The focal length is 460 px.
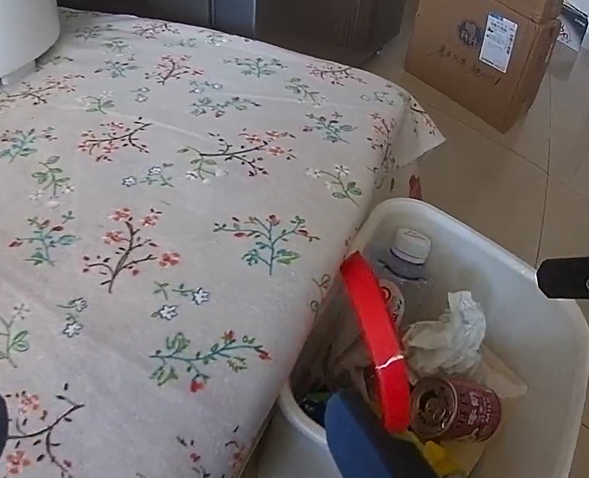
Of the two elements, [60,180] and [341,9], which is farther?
[341,9]

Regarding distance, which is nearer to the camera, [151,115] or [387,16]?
[151,115]

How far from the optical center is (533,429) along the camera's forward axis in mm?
317

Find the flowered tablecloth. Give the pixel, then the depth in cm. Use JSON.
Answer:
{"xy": [37, 254], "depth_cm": 22.2}

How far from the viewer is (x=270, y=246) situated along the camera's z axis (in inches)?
9.85

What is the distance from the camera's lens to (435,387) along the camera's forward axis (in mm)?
335

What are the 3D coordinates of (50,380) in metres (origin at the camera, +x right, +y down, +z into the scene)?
(-0.108, 0.064, 0.176)

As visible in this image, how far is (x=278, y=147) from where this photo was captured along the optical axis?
1.035 feet

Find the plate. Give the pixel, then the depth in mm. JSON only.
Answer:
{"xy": [370, 328], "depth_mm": 239}

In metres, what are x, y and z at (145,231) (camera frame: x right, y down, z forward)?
(-0.083, -0.004, 0.245)

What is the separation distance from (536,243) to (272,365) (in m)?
0.776

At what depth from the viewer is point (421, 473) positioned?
0.081m

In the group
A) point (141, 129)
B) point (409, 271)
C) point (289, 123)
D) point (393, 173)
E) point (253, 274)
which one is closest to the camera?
point (253, 274)

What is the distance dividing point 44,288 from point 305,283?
137mm

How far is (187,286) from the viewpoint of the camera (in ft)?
0.736

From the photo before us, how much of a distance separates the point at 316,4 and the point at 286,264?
603mm

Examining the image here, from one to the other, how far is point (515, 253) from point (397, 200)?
51.4 centimetres

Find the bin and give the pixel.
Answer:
[563,357]

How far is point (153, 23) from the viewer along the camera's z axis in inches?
17.78

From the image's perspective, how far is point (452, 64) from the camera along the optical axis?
1.056 m
